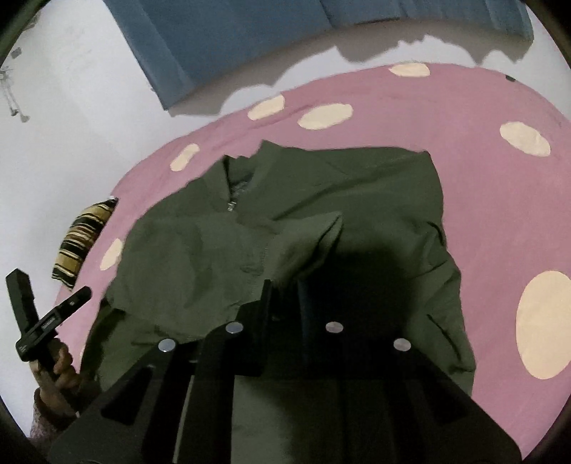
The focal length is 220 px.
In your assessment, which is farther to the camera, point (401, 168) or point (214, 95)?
point (214, 95)

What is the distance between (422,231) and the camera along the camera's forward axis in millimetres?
151

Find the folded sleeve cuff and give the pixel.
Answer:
(307, 239)

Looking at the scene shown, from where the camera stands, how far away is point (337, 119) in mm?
347

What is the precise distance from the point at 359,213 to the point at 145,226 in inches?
13.46

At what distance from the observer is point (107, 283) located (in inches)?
13.45

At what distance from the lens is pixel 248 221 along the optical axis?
0.839ft

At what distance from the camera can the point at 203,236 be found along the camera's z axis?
0.877ft

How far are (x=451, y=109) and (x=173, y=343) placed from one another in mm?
446

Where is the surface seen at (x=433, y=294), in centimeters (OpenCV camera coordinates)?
(10.6, 4.7, 12.6)

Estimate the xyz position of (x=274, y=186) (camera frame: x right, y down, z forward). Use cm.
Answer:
(-1.4, -5.7, 28.5)

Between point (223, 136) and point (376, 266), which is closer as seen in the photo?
point (376, 266)

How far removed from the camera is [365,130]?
0.30m

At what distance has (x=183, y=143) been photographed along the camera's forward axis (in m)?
0.62

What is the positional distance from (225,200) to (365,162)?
204 millimetres

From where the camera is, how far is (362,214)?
184 mm

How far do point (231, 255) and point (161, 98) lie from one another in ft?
2.76
